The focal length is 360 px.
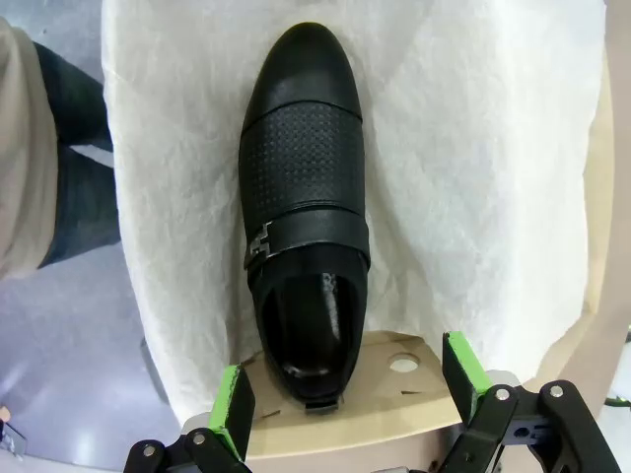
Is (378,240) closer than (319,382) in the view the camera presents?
No

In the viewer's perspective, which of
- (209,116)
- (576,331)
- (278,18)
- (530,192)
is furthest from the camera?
(576,331)

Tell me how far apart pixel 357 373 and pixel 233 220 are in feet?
0.515

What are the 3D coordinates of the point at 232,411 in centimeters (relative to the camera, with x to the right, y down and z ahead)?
(-2.8, 5.4, 10.4)

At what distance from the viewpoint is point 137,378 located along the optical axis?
1349 mm

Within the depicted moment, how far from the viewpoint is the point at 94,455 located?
1.495m

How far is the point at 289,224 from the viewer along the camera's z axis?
0.669 feet

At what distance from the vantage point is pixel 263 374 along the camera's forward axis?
283 mm

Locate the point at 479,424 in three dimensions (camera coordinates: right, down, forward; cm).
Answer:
(4.2, 4.7, 7.8)

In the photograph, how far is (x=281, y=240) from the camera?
0.668ft

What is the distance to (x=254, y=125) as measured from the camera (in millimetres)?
220

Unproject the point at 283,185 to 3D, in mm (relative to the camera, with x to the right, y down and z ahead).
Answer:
(-21, -34, 209)

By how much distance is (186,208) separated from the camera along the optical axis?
198 mm

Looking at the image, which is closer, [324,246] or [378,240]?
[324,246]

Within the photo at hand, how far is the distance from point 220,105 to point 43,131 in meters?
0.269

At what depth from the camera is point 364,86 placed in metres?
0.267

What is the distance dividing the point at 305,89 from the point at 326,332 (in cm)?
15.3

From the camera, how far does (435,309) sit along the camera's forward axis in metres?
0.239

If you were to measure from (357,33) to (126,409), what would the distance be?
1761 mm

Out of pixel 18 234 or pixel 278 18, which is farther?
pixel 18 234

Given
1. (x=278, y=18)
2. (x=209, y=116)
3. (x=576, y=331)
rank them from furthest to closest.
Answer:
(x=576, y=331), (x=278, y=18), (x=209, y=116)

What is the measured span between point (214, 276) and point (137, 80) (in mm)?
125

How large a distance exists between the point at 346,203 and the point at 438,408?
0.523ft
